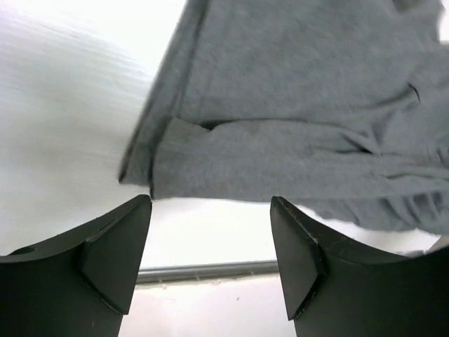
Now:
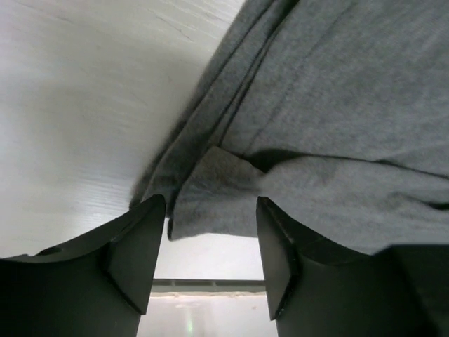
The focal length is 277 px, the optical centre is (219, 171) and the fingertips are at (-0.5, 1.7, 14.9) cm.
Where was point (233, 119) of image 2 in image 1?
[184, 94]
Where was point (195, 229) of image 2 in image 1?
[171, 193]
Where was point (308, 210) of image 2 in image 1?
[252, 168]
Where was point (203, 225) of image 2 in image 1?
[176, 187]
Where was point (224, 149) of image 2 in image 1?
[182, 119]
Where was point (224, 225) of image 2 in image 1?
[192, 189]
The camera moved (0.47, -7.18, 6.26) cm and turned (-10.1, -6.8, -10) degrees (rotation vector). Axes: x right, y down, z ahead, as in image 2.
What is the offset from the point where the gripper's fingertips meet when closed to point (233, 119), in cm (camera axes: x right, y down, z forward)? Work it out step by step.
In image 1: (184, 94)
Lens distortion: small
With the camera's turn undone = (184, 94) rotated by (10.1, 6.8, 10) degrees = (235, 36)
Disparity in y = 36 - 119 = -83 px
Pixels from centre = 36 - 171 = -135 px
Depth = (focal length * move down - pixels from centre * move ahead) / disparity = (277 * (-7.18) - (-135) * 6.26) / (-83) = (-1988.86 - (-845.1)) / (-83) = -1143.76 / (-83) = 13.8 cm
Right of the camera = (x - centre x) * depth / focal length = (233 - 219) * 13.8 / 277 = 0.7 cm
Down from the camera = (y - centre y) * depth / focal length = (119 - 171) * 13.8 / 277 = -2.6 cm
From the fingertips = (right, down, depth) - fingertips = (0.7, -2.6, 13.8) - (-0.5, 1.7, 14.9) = (1.2, -4.3, -1.1) cm
Between the fingers? no
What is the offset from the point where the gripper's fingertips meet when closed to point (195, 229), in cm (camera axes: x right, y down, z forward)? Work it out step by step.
In image 1: (171, 193)
Lens distortion: small
With the camera's turn undone = (171, 193) rotated by (10.1, 6.8, 10) degrees = (205, 139)
Disparity in y = 139 - 229 = -90 px
Pixels from centre = 139 - 171 = -32 px
Depth = (focal length * move down - pixels from centre * move ahead) / disparity = (277 * (-7.18) - (-32) * 6.26) / (-90) = (-1988.86 - (-200.32)) / (-90) = -1788.54 / (-90) = 19.9 cm
Right of the camera = (x - centre x) * depth / focal length = (195 - 219) * 19.9 / 277 = -1.7 cm
Down from the camera = (y - centre y) * depth / focal length = (229 - 171) * 19.9 / 277 = 4.2 cm
From the fingertips = (right, down, depth) - fingertips = (-1.7, 4.2, 19.9) - (-0.5, 1.7, 14.9) = (-1.2, 2.5, 5.0) cm
Between the fingers? no
